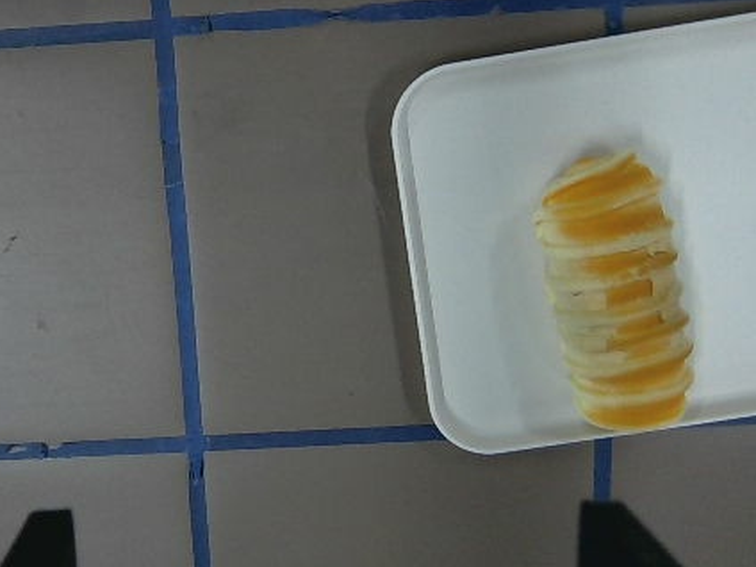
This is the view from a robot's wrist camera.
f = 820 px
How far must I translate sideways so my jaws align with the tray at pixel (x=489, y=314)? right 11.6 centimetres
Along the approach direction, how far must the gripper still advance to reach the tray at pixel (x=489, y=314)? 30.5 centimetres
